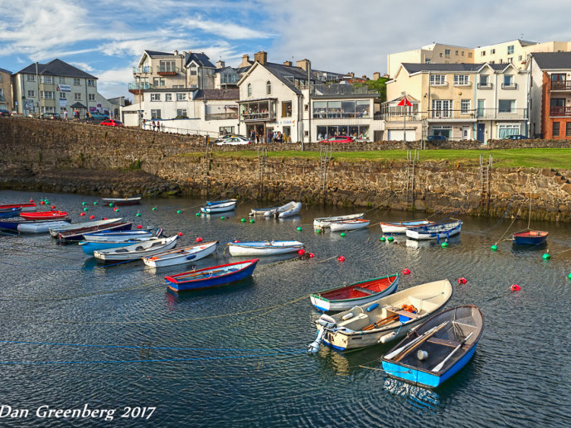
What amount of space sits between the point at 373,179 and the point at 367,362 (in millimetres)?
34879

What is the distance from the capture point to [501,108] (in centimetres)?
6975

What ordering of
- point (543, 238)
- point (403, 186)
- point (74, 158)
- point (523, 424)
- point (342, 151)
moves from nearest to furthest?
point (523, 424) < point (543, 238) < point (403, 186) < point (342, 151) < point (74, 158)

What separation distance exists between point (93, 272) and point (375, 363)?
1828 cm

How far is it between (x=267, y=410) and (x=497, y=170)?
118 feet

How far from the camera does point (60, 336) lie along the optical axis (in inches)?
790

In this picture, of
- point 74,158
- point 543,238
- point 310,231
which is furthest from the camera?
point 74,158

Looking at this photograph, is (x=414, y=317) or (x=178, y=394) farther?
(x=414, y=317)

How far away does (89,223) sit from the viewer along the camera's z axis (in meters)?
39.7

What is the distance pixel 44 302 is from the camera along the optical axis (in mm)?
24063

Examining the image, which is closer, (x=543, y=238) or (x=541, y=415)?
(x=541, y=415)

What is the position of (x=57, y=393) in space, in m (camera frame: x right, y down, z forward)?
(-6.96, 5.49, 15.83)

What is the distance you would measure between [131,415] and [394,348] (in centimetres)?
826

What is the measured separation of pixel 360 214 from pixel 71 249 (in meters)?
22.7

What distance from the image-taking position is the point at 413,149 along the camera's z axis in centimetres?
5745

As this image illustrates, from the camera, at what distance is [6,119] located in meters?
79.8

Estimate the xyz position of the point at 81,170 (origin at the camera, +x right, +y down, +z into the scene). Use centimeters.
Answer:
(-2999, -647, 7615)

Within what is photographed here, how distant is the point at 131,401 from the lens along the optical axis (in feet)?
50.5

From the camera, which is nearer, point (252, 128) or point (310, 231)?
point (310, 231)

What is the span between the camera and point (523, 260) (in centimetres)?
2957

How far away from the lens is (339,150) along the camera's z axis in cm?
6066

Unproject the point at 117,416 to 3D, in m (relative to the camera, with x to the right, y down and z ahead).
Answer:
(-4.77, 5.77, 14.67)

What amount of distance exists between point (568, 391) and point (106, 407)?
13808mm
